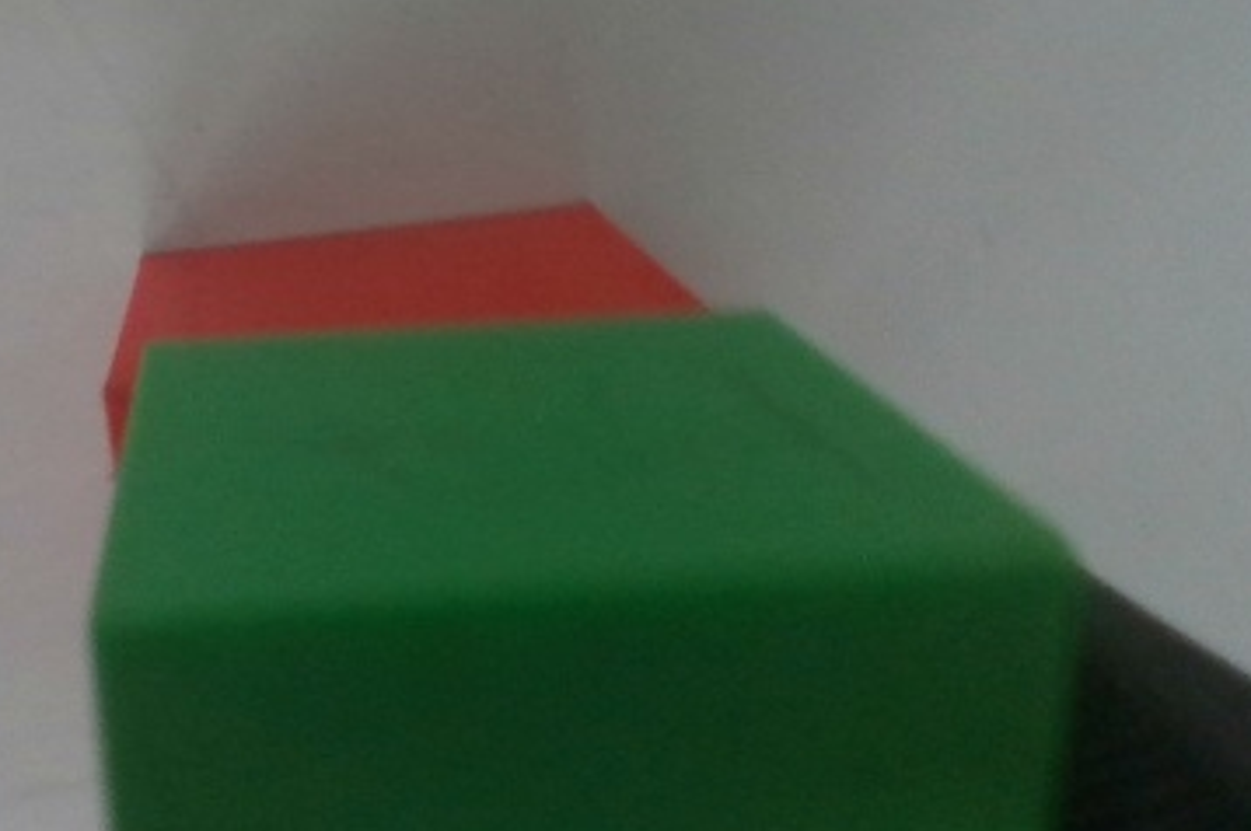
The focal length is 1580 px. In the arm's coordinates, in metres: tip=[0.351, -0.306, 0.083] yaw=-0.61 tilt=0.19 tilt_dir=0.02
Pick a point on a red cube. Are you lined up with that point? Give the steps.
Red cube: at (389, 298)
Where the gripper would land: (352, 398)
Gap right in the image ≈ 0.003 m
Gap up in the image ≈ 0.015 m
Image right, in the arm's axes = (cos(yaw), sin(yaw)) = (cos(-0.61), sin(-0.61)) = (0.820, -0.573)
Image up, in the arm's axes = (-sin(yaw), cos(yaw)) = (0.573, 0.820)
Move = gap right * image right + gap up * image up = 0.003 * (0.820, -0.573) + 0.015 * (0.573, 0.820) = (0.011, 0.011) m
Goal = tip + move = (0.351, -0.306) + (0.011, 0.011) = (0.362, -0.295) m
Length of the move = sqrt(0.011^2 + 0.011^2) = 0.016 m
Lined up (within 0.02 m)? 0.016 < 0.02, so yes
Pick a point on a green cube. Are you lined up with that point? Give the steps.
Green cube: at (581, 595)
Where the gripper would land: (352, 398)
Gap right in the image ≈ 0.001 m
Gap up in the image ≈ 0.021 m (measured parallel to the ground, though from here the point appears below the landing spot)
Image right, in the arm's axes = (cos(yaw), sin(yaw)) = (cos(-0.61), sin(-0.61)) = (0.820, -0.573)
Image up, in the arm's axes = (-sin(yaw), cos(yaw)) = (0.573, 0.820)
Move = gap right * image right + gap up * image up = 0.001 * (0.820, -0.573) + 0.021 * (0.573, 0.820) = (0.013, 0.017) m
Goal = tip + move = (0.351, -0.306) + (0.013, 0.017) = (0.364, -0.289) m
Length of the move = sqrt(0.013^2 + 0.017^2) = 0.021 m
Lined up (within 0.02 m)? 0.021 >= 0.02, so no
